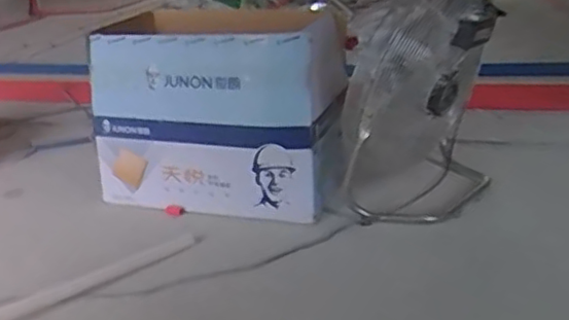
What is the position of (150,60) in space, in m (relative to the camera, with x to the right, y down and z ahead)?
(-0.293, -0.219, 1.418)

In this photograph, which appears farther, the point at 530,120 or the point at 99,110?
the point at 530,120

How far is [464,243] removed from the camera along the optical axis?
141.4 centimetres

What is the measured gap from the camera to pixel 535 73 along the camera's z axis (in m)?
2.656

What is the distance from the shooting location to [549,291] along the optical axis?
126.9 cm

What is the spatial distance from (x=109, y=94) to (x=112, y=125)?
7.1 cm

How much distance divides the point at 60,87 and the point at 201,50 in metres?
1.451

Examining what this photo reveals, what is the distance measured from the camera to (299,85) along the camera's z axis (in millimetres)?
1371

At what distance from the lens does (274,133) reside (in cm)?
137.7

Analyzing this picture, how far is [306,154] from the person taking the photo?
137.2 centimetres

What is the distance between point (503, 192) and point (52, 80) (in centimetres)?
189.0

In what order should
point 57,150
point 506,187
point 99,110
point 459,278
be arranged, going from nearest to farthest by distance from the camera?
point 459,278 → point 99,110 → point 506,187 → point 57,150

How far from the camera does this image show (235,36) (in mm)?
1370

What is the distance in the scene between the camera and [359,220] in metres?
1.440

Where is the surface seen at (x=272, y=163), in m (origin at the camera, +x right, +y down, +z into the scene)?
(-0.030, 0.006, 1.398)

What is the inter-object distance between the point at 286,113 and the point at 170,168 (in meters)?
0.303

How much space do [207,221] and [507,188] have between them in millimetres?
724

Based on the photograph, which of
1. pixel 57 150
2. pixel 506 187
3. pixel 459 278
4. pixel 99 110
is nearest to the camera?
pixel 459 278

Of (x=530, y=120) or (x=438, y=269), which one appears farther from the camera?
(x=530, y=120)

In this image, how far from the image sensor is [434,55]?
1.462 metres

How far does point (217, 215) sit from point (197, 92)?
0.286m

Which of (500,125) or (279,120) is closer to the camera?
(279,120)

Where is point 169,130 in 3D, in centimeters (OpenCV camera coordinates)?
(-25.6, -6.7, 144.4)
